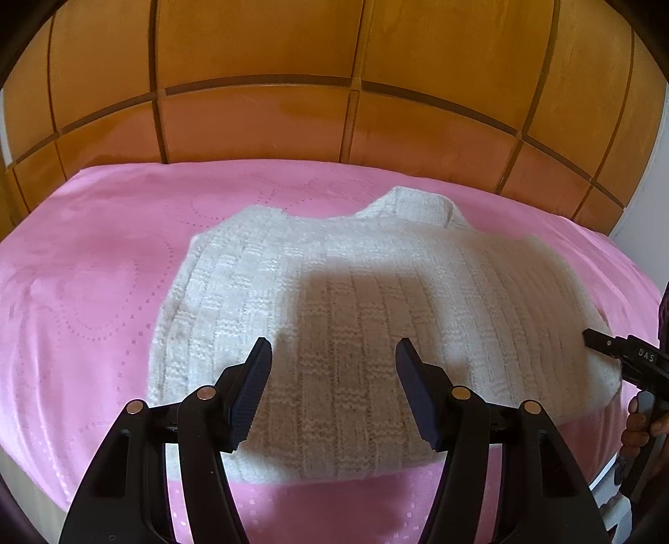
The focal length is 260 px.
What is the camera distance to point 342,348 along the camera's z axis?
0.146 metres

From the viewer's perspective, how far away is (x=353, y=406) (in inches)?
4.92

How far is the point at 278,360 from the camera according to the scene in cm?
13.7

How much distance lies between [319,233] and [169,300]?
5.36 inches

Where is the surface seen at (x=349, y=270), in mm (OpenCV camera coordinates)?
(13, -8, 189)

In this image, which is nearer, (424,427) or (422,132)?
(424,427)

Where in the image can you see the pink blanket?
(83, 293)

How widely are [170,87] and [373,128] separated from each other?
385mm

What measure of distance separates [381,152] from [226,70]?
12.66 inches

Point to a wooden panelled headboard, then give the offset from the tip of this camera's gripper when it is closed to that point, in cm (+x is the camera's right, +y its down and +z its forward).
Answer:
[334,104], offset (0.5, -33.5, 23.6)

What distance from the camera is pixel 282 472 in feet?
0.335

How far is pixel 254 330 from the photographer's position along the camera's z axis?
14.9 centimetres

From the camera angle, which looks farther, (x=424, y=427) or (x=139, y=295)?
(x=139, y=295)

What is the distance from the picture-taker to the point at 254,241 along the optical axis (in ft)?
0.684

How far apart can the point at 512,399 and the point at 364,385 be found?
0.103 m

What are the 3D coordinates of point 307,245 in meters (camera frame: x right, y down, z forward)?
(-0.020, -0.029, 0.208)

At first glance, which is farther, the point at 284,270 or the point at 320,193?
the point at 320,193

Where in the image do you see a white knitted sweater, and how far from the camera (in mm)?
[355,301], 170 mm

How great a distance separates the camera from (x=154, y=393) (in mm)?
112

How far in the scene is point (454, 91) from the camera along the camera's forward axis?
13.15 inches
